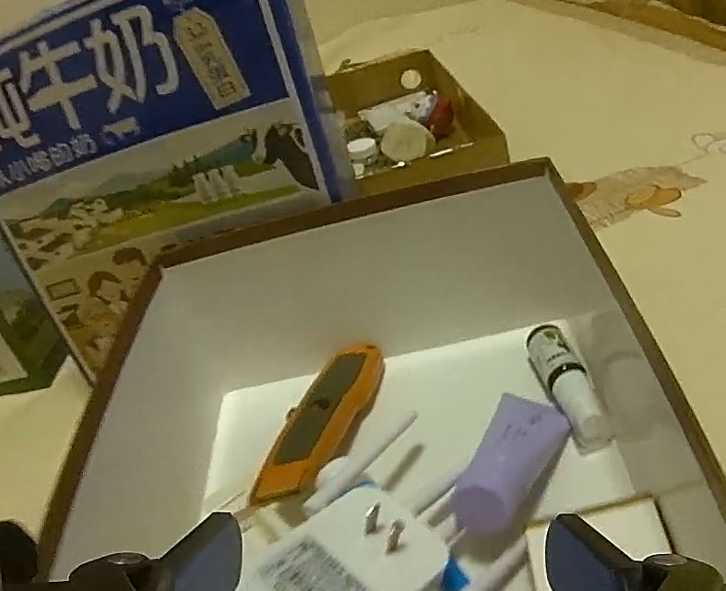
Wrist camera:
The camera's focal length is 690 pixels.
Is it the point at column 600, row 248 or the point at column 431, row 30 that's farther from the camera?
It's the point at column 431, row 30.
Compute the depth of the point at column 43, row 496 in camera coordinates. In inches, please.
Its depth is about 17.3 in.
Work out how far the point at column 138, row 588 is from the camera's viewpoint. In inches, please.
Somewhere near 3.5 in.
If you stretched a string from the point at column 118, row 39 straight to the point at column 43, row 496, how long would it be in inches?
Best guess: 12.2 in.
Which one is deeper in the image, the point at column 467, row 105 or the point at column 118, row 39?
the point at column 467, row 105
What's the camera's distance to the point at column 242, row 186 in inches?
Maybe 15.8 in.
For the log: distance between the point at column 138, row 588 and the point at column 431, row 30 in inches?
44.7 in or so.
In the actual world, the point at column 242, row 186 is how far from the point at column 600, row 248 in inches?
Just about 8.2 in.
